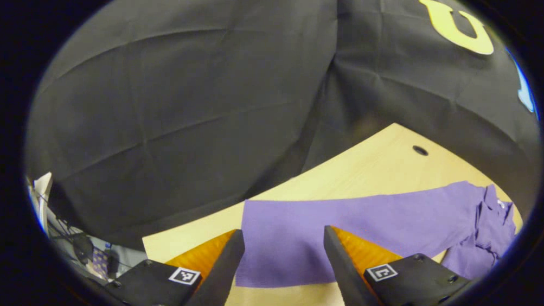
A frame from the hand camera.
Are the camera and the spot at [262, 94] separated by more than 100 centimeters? Nope
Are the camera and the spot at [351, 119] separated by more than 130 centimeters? Nope
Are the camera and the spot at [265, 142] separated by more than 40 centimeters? Yep
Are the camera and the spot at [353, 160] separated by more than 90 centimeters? Nope
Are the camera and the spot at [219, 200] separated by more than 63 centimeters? Yep
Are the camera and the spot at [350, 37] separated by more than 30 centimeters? Yep
